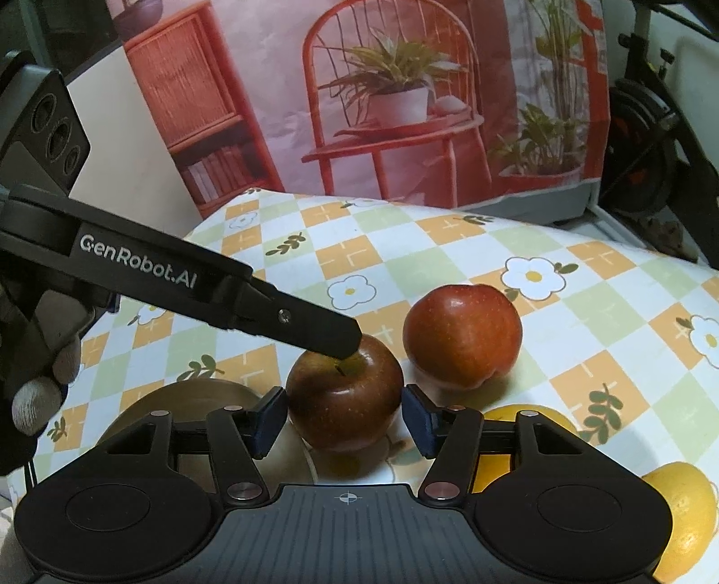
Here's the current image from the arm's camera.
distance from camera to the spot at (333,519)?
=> 5.1 cm
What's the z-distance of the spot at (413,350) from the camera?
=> 18.4 cm
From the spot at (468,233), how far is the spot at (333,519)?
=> 30.4 cm
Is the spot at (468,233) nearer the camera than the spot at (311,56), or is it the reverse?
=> the spot at (468,233)
